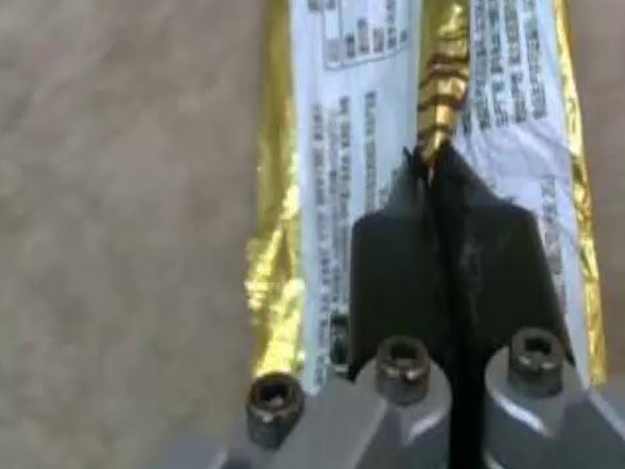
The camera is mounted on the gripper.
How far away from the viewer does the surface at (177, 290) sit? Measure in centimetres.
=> 14.7 centimetres
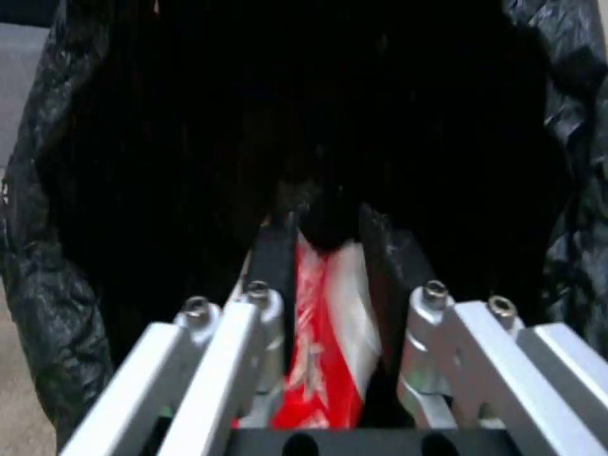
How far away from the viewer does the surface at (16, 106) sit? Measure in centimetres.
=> 48.6 centimetres
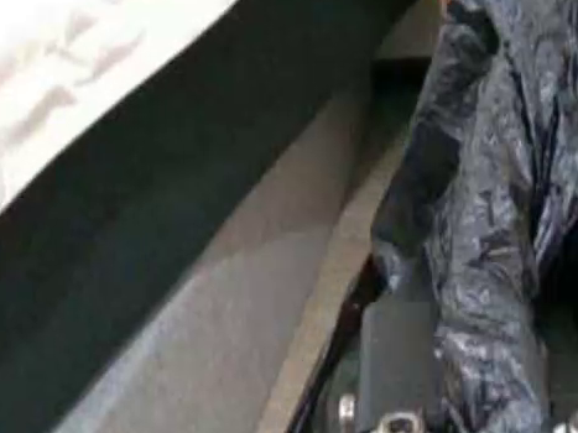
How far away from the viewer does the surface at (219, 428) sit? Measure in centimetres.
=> 55.3 centimetres
